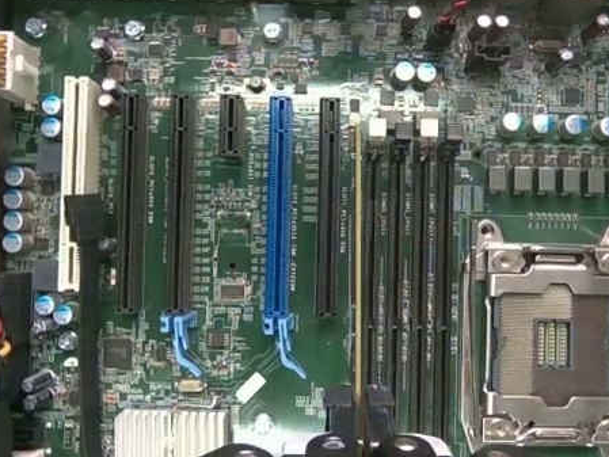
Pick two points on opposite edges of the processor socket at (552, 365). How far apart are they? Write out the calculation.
Physical span ≈ 8.3 cm
Edges: (550, 445), (556, 244)
Span in pixels = √((556 - 550)² + (445 - 244)²) = 201 px
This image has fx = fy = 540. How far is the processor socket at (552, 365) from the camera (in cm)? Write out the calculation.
Distance from the camera = focal length × physical span / span in pixels = 540 × 8.3 / 201 = 22.3 cm
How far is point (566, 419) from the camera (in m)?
0.22
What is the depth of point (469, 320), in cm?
22.3
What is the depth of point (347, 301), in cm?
22.5
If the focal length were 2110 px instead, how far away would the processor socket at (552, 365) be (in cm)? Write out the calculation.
Distance from the camera = focal length × physical span / span in pixels = 2110 × 8.3 / 201 = 87.1 cm
